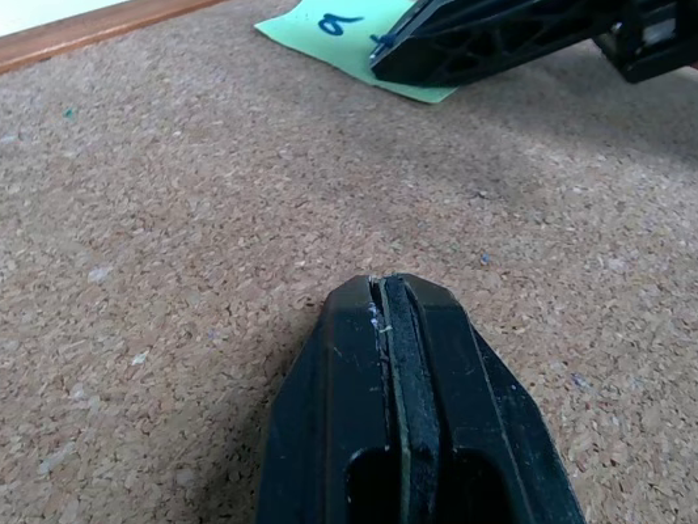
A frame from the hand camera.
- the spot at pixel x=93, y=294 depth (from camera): 11 centimeters
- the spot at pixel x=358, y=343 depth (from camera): 7 centimeters
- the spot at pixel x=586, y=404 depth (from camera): 10 centimeters
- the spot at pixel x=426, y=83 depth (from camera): 17 centimeters
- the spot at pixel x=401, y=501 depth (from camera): 6 centimeters
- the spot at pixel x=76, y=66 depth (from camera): 16 centimeters
